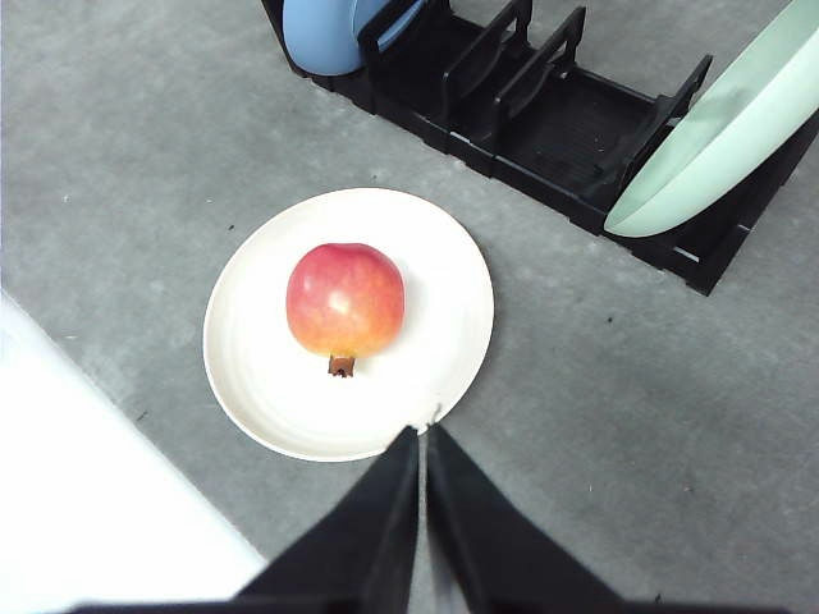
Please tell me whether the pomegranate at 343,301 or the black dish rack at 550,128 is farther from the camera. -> That would be the black dish rack.
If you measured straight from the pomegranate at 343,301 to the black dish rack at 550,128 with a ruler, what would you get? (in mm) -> My estimate is 225 millimetres.
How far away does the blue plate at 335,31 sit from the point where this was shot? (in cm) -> Maybe 41.2 centimetres.
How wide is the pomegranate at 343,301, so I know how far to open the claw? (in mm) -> About 78 millimetres, judging by the image.
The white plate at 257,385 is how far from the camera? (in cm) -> I'd estimate 39.9 centimetres.
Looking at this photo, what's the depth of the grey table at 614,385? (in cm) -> Roughly 37.2 centimetres from the viewpoint.
